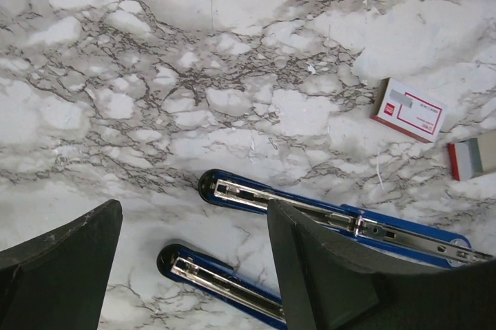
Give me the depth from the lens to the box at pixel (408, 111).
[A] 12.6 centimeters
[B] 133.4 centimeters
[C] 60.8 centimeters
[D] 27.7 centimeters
[D] 27.7 centimeters
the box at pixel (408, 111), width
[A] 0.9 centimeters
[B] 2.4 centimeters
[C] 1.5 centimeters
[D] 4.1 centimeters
[D] 4.1 centimeters
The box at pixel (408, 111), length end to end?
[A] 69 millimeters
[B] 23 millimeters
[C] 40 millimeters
[A] 69 millimeters
